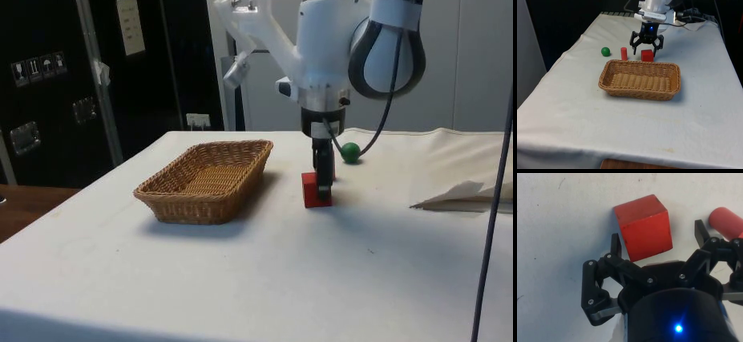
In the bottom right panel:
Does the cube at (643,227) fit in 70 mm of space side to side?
Yes
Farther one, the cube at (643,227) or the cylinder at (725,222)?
In terms of distance to the camera, between the cube at (643,227) and the cylinder at (725,222) the larger belongs to the cylinder.
